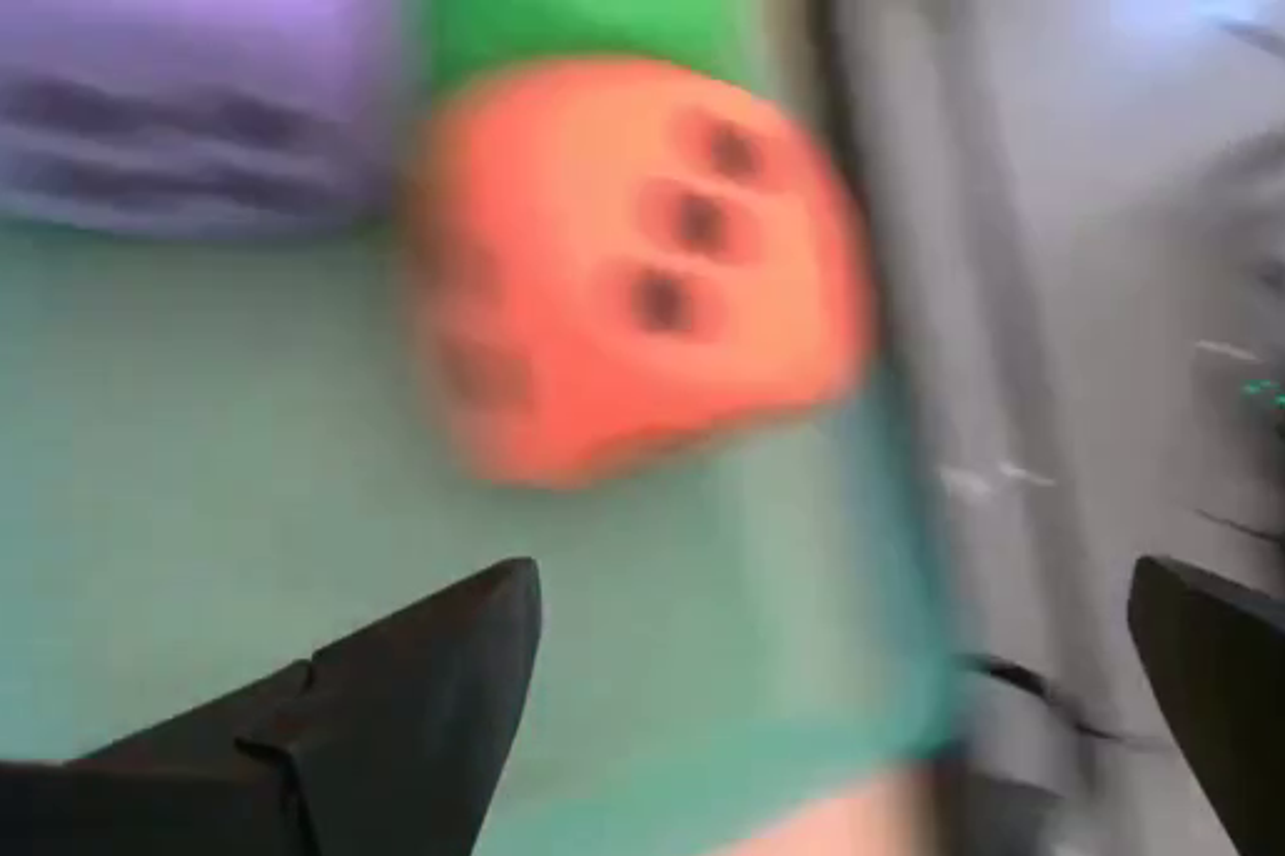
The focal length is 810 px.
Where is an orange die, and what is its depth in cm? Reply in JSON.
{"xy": [642, 313], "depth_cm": 15.5}
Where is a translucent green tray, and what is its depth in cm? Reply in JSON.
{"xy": [215, 495], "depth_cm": 18.3}
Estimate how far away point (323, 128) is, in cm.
15.4
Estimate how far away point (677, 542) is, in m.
0.24
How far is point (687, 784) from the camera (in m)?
0.23
